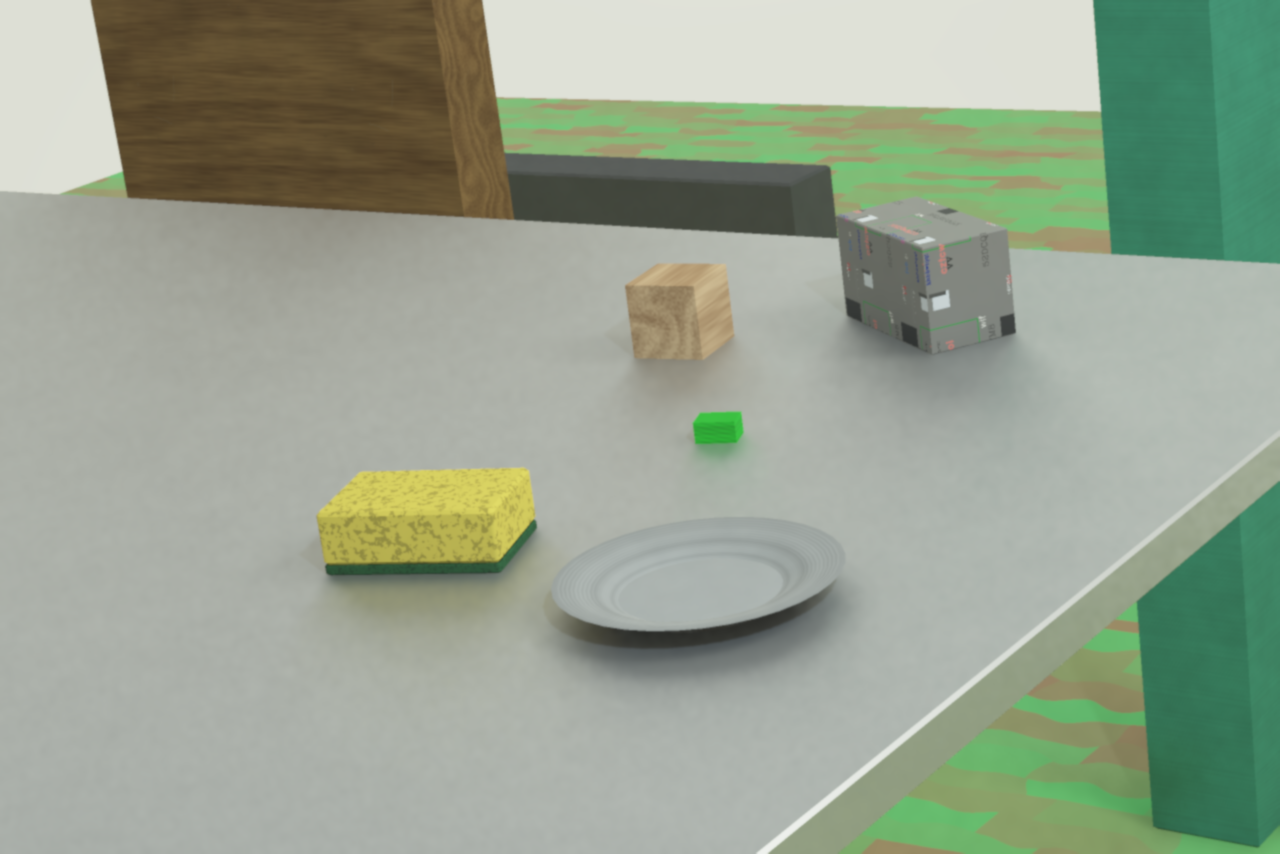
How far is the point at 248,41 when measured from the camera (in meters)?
2.920

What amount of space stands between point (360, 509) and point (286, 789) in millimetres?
277

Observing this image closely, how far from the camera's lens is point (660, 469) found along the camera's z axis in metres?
1.651

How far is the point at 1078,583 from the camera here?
1403 millimetres

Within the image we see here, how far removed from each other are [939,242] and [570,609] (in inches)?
18.99

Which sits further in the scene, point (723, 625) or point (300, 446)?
point (300, 446)

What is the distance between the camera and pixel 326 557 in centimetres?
154.6

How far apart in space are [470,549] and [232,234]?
921mm

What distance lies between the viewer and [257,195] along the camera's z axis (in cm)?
298.9

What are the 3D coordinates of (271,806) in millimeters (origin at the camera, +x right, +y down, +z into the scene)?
(-171, 176, 1272)

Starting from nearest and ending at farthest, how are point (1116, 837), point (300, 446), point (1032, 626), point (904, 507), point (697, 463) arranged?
1. point (1032, 626)
2. point (904, 507)
3. point (697, 463)
4. point (300, 446)
5. point (1116, 837)

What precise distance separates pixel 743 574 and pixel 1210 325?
18.64 inches

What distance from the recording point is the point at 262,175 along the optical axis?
2.974 metres

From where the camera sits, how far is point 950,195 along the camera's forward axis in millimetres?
5978

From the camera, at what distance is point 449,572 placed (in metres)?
1.527

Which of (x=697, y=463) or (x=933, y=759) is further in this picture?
(x=697, y=463)

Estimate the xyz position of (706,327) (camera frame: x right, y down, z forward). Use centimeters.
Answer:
(4.5, -6.7, 185.4)
